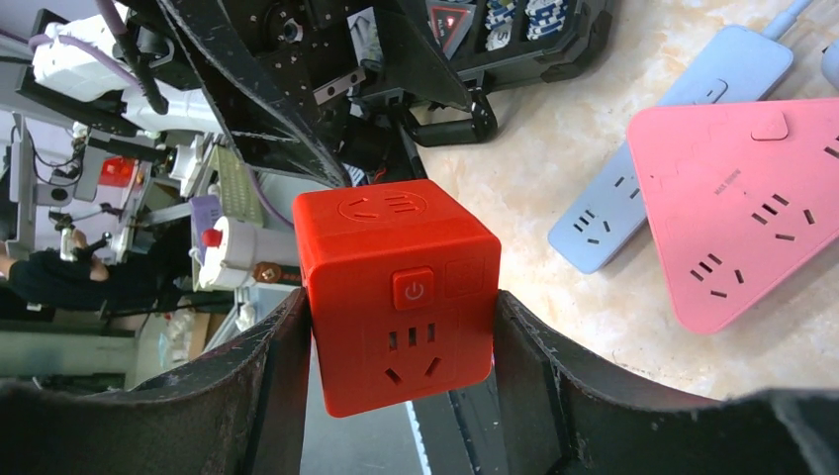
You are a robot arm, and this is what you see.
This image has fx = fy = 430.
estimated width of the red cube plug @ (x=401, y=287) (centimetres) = 5.7
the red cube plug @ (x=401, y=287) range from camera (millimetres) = 122
